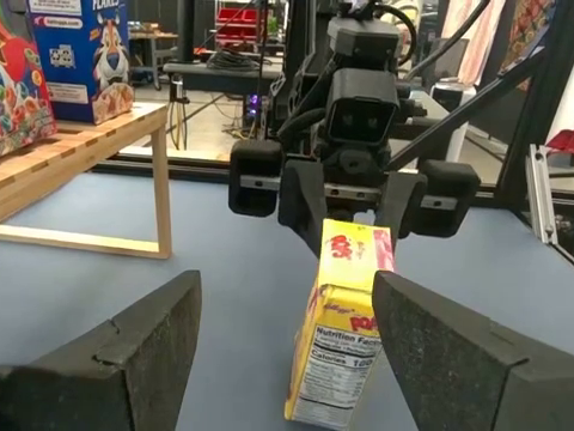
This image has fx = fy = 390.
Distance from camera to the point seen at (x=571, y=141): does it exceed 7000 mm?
No.
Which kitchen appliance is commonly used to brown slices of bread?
A toaster.
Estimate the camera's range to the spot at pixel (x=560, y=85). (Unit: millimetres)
568
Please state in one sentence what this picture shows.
The picture shows robotic grippers around a yellow and red box on a blue-grey surface, with other cereal boxes on a wooden stand nearby.
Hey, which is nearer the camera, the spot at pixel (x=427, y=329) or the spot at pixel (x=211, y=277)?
spot at pixel (x=427, y=329)
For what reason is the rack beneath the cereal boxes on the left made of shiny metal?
The rack is in fact made of light-coloured wood, not shiny metal.
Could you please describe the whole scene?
A black robotic arm reaches down to a tilted yellow box on a blue-grey work surface, while two dark gripper fingers extend in from the foreground. On the left, colourful cereal boxes stand on a slatted wooden rack. Behind the work area is a cluttered room with cables, equipment and hanging fabric.
